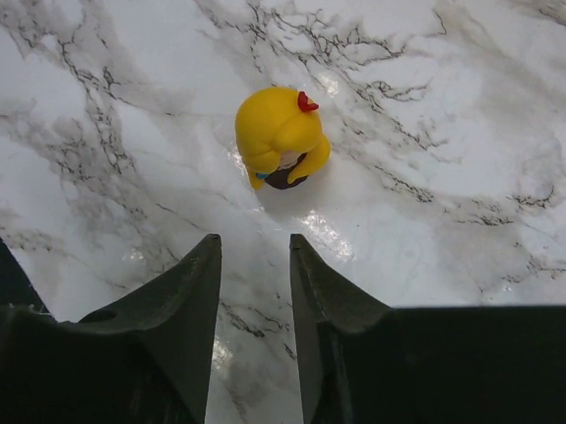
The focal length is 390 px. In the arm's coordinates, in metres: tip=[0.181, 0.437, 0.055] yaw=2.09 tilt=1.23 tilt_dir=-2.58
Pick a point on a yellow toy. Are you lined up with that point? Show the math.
Yellow toy: pixel (283, 147)
Where the gripper would land, going straight down: (267, 262)
Error right in the picture ≈ 0.013 m
Error up in the picture ≈ 0.033 m
Picture right, in the arm's axes = (cos(yaw), sin(yaw)) = (cos(2.09), sin(2.09)) = (-0.496, 0.868)
Picture up, in the arm's axes = (-sin(yaw), cos(yaw)) = (-0.868, -0.496)
Move = error right * picture right + error up * picture up = 0.013 * (-0.496, 0.868) + 0.033 * (-0.868, -0.496) = (-0.035, -0.005) m
Goal = tip + move = (0.181, 0.437) + (-0.035, -0.005) = (0.146, 0.432) m
Distance to move = sqrt((-0.035)^2 + (-0.005)^2) = 0.035 m
Lined up (within 0.02 m)? 0.035 >= 0.02, so no
